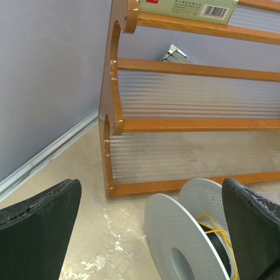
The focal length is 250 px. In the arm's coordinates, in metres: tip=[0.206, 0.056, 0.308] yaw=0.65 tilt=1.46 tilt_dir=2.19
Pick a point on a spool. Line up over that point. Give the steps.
Spool: pixel (186, 233)
Where the gripper would land: (104, 268)
Error right in the picture ≈ 0.073 m
Error up in the picture ≈ 0.014 m
Picture right, in the arm's axes = (cos(yaw), sin(yaw)) = (cos(0.65), sin(0.65)) = (0.796, 0.605)
Picture up, in the arm's axes = (-sin(yaw), cos(yaw)) = (-0.605, 0.796)
Move = error right × picture right + error up × picture up = 0.073 × (0.796, 0.605) + 0.014 × (-0.605, 0.796) = (0.050, 0.055) m
New position = tip + move = (0.206, 0.056) + (0.050, 0.055) = (0.256, 0.111) m
Distance to move = √(0.050² + 0.055²) = 0.074 m
Lined up to begin with (within 0.02 m)? 0.074 ≥ 0.02, so no
